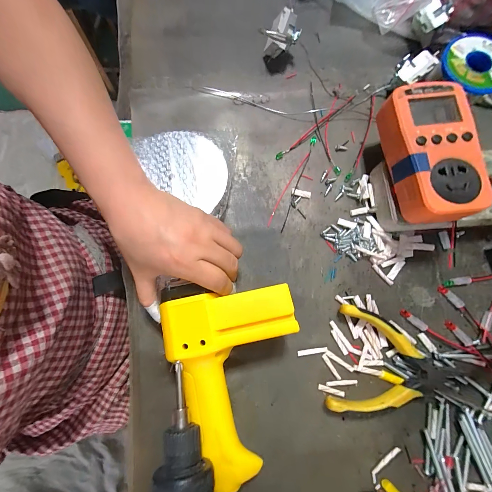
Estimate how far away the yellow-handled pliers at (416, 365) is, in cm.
23.0
